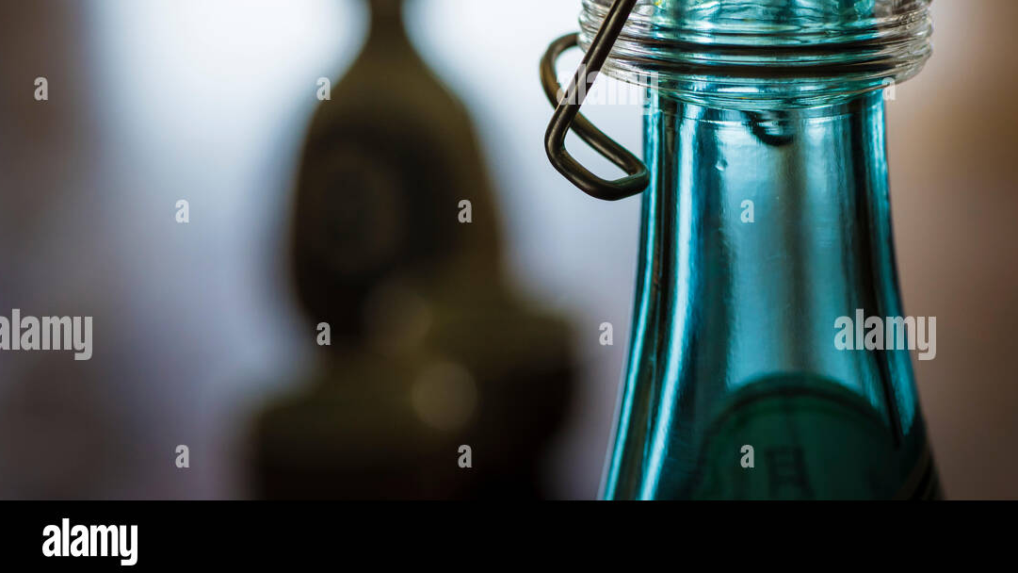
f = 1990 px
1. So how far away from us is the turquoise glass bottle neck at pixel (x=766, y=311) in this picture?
I'd say 27.5cm.
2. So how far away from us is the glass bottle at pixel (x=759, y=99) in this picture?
I'd say 26.6cm.
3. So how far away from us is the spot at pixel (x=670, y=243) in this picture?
I'd say 28.0cm.
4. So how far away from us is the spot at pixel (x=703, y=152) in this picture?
I'd say 27.3cm.
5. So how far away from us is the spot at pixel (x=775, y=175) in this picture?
I'd say 27.1cm.
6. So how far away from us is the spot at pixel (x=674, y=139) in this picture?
I'd say 27.5cm.
